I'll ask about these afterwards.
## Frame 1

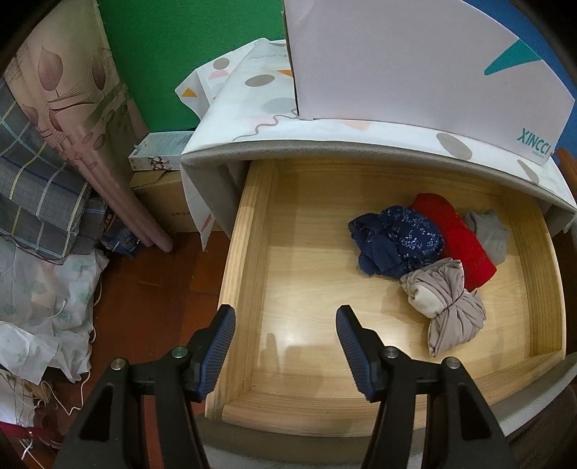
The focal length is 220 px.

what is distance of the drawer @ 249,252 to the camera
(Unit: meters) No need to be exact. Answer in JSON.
{"answer_m": 0.18}
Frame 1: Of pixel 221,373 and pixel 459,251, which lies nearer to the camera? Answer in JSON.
{"answer": "pixel 221,373"}
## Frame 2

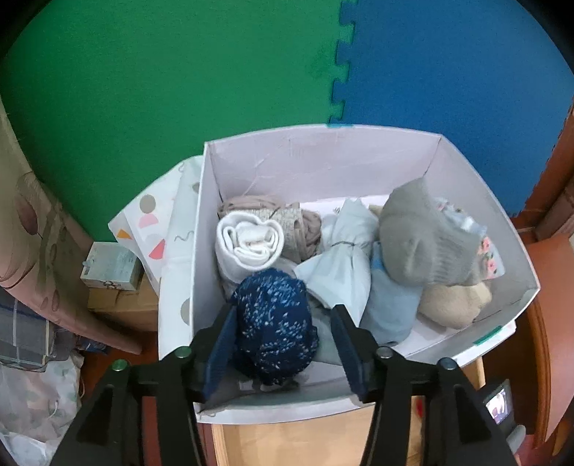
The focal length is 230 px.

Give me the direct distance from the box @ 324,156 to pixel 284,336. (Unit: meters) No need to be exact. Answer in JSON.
{"answer_m": 0.20}
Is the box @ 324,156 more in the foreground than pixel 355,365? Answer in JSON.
{"answer": false}
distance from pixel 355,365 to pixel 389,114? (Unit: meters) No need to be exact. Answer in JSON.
{"answer_m": 0.44}
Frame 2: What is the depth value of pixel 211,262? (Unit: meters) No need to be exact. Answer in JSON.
{"answer_m": 0.16}
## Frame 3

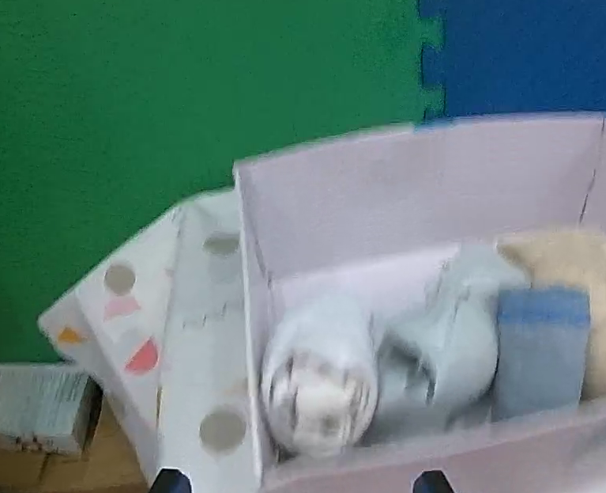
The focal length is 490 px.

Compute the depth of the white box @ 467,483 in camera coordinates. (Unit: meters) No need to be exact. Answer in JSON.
{"answer_m": 0.19}
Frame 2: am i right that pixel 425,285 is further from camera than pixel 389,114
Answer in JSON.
{"answer": false}
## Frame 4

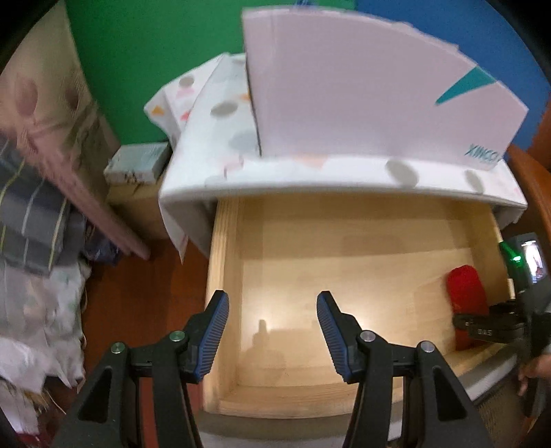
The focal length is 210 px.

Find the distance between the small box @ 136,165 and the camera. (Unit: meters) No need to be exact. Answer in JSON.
{"answer_m": 0.46}
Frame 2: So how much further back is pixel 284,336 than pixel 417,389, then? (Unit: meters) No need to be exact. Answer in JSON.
{"answer_m": 0.05}
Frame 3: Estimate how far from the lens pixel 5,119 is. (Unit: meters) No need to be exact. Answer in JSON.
{"answer_m": 0.45}
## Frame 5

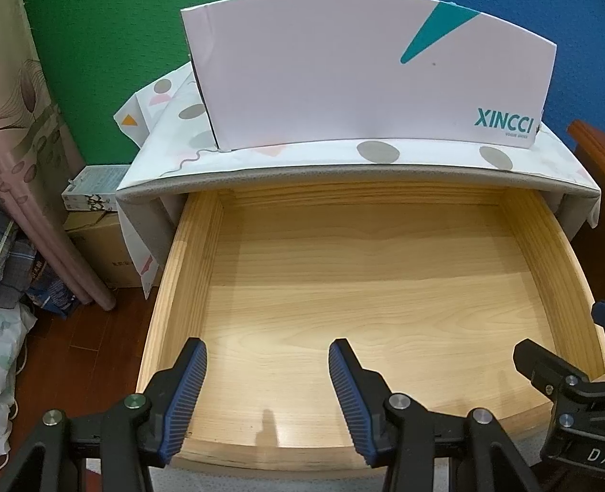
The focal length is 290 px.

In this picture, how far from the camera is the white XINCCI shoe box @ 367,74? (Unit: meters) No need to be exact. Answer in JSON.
{"answer_m": 0.17}
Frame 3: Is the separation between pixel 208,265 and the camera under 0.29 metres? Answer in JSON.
{"answer": false}
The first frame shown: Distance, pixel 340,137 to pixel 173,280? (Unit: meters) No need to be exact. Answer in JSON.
{"answer_m": 0.63}
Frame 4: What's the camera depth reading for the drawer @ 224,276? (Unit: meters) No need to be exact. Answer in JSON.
{"answer_m": 0.19}
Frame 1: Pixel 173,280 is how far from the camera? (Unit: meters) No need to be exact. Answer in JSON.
{"answer_m": 0.61}
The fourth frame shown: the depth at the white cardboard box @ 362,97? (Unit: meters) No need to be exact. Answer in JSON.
{"answer_m": 0.11}
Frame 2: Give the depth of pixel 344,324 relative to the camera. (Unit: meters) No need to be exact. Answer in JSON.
{"answer_m": 0.09}
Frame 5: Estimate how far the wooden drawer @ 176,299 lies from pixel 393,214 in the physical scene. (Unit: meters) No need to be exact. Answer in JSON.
{"answer_m": 0.26}
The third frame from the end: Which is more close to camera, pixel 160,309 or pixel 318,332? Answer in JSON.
{"answer": "pixel 318,332"}
